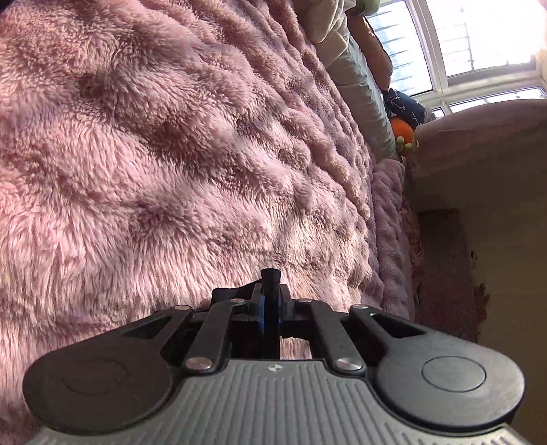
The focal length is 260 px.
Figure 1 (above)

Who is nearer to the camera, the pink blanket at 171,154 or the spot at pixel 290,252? the pink blanket at 171,154
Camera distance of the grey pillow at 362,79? 81.5 cm
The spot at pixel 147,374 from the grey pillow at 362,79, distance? 104.6 cm
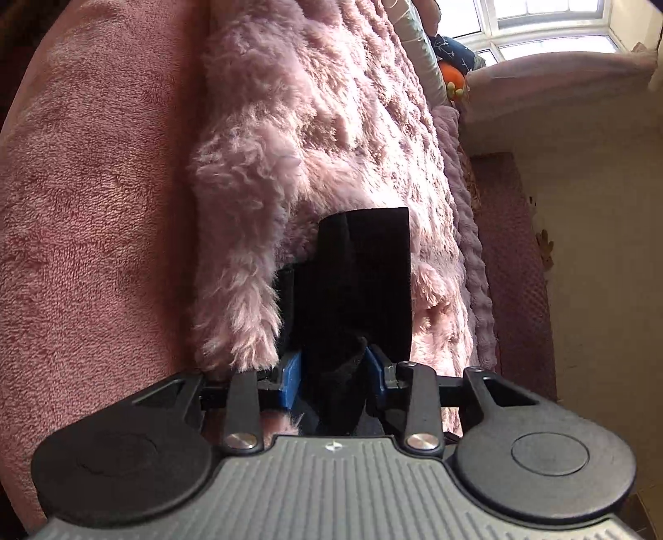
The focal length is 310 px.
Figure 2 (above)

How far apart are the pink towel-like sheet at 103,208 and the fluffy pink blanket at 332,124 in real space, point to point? 14.2 cm
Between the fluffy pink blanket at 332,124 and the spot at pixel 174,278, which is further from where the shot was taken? the fluffy pink blanket at 332,124
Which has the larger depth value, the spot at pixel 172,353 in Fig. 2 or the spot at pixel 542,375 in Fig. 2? the spot at pixel 542,375 in Fig. 2
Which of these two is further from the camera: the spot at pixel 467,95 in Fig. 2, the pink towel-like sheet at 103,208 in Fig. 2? the spot at pixel 467,95 in Fig. 2
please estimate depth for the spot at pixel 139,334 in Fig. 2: 10.0 cm
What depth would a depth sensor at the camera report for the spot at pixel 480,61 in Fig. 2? 126.6 cm
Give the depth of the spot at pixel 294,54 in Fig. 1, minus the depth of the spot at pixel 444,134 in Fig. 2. -63.6 cm
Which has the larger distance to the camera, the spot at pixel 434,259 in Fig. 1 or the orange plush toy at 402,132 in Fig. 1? the spot at pixel 434,259 in Fig. 1
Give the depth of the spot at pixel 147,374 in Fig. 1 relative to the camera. 5.1 cm
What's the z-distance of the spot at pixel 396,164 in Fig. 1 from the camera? 99.8 cm
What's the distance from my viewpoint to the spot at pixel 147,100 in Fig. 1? 15.2 cm
